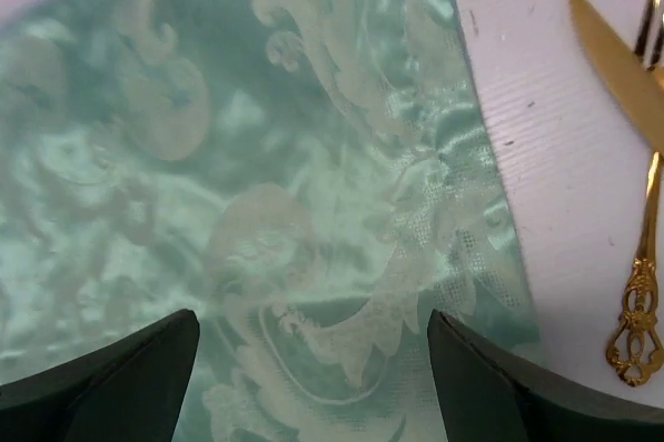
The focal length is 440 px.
To get my fingers lined up with the gold knife located at [650, 108], which way and how far do I move sideways in cm? No need to be exact. Don't use digits. Answer: sixteen centimetres right
If I wanted my jaws lined up with the gold fork, how far would I slide sideways in cm? No need to be exact. Don't use digits. Answer: sixteen centimetres right
Quick check: fingertips to the gold fork, along the approach axis, how far in cm? No need to be exact. Don't use digits. Answer: five centimetres
Along the gripper's pointing direction, would the gold knife located at [650, 108] lie beyond a 7 centimetres advance? Reply YES or NO. Answer: YES
